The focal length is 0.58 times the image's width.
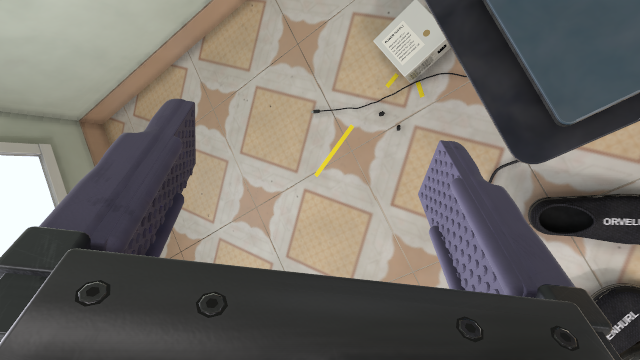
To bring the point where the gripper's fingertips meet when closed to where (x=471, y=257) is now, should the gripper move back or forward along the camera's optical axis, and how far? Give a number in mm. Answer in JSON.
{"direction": "back", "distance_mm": 38}

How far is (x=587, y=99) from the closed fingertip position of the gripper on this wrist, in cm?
25.0

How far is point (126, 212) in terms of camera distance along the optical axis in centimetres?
8.7

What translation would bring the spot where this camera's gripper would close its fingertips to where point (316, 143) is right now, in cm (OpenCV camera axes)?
(-1.0, -10.6, 105.7)

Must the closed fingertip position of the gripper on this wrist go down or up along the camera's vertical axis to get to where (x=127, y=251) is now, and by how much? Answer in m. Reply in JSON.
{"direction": "down", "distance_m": 0.029}

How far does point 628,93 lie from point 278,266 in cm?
112.7

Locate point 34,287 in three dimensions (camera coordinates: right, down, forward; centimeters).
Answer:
(-5.1, 1.9, 6.8)

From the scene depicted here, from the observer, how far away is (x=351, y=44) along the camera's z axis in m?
1.153

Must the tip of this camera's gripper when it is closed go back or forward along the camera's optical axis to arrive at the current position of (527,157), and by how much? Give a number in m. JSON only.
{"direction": "forward", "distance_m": 0.175}

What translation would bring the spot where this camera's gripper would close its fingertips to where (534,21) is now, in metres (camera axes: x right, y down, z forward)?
(0.173, -0.115, 0.148)

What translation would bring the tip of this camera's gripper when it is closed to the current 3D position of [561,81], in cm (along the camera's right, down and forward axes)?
(19.0, -6.5, 14.1)

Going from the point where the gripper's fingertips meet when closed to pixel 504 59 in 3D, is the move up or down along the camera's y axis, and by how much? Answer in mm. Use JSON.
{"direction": "up", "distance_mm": 95}

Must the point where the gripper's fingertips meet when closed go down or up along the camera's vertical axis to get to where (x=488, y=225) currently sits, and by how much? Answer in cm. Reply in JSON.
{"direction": "down", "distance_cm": 2.5}

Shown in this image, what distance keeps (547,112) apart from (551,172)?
0.727 m

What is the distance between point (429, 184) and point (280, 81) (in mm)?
1169

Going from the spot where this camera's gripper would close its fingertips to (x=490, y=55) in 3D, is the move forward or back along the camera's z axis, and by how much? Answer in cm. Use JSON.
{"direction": "forward", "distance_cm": 18.5}

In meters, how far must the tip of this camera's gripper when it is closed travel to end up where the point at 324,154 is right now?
1.049

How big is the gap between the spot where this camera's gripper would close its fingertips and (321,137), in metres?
1.057

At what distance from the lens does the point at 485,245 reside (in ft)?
0.341

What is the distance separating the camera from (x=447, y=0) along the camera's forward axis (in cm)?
35.3
